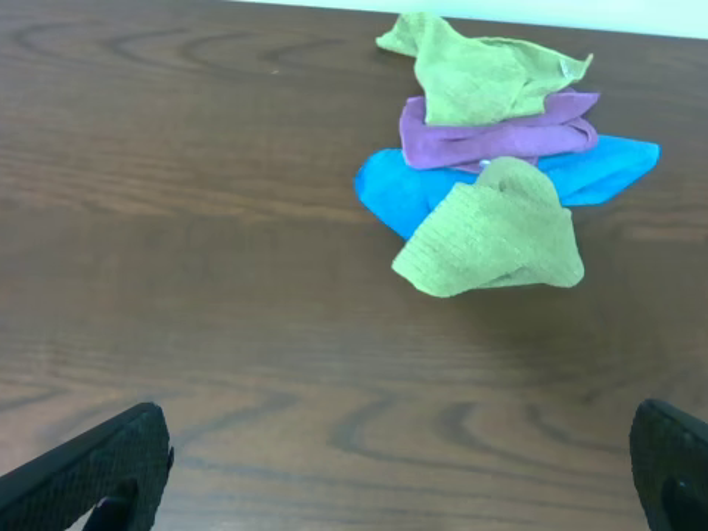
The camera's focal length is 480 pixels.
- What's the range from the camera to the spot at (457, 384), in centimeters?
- About 42.8 cm.
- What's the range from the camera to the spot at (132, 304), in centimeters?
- About 46.1 cm.
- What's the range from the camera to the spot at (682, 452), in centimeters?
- About 7.5 cm.
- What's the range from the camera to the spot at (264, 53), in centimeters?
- About 61.1 cm.
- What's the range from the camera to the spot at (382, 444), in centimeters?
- About 40.5 cm.
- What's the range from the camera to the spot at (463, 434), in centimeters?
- About 40.8 cm.
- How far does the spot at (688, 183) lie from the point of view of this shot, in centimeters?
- I'd say 53.1 cm.
